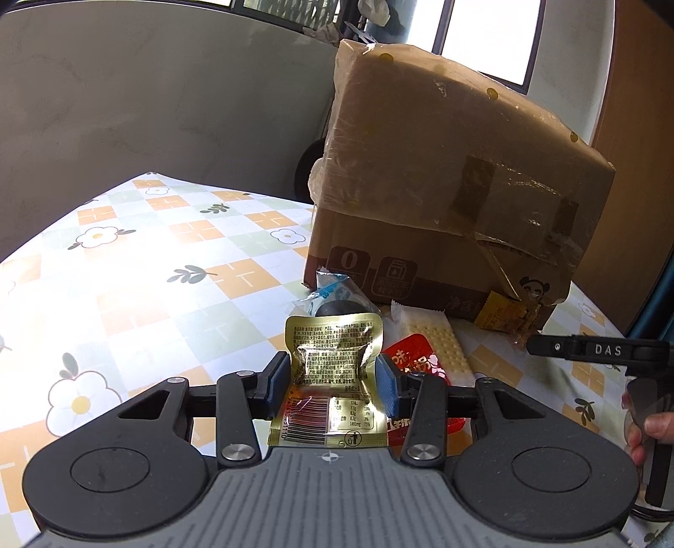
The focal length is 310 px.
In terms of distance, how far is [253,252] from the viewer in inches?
13.08

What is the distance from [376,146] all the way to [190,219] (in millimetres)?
263

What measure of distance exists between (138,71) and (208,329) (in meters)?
0.998

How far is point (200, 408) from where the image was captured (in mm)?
89

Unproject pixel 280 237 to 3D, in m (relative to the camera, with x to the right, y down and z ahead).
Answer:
(-0.062, -0.053, 0.377)

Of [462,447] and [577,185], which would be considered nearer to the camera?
[462,447]

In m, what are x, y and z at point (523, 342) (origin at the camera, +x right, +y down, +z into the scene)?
(0.207, 0.066, 0.287)

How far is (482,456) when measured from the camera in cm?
5.4

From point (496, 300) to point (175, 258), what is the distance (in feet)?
1.064

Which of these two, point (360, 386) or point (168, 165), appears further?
point (168, 165)

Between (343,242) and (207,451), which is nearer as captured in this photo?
(207,451)

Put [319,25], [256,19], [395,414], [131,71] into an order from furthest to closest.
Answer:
[319,25], [256,19], [131,71], [395,414]

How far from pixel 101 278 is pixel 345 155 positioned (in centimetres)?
24.1

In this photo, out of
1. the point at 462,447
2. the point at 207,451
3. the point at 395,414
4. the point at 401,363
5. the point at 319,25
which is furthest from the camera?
the point at 319,25

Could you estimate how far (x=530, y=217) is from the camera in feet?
0.781

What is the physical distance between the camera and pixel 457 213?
24.0cm

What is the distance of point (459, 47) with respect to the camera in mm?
1130

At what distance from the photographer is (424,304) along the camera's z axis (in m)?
0.294

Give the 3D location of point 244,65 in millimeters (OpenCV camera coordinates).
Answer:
(-342, -846, 980)

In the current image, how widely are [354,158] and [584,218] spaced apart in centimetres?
24.4

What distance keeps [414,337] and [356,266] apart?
0.276 feet

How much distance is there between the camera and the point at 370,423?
0.127 m

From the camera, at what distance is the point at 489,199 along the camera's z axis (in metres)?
0.232
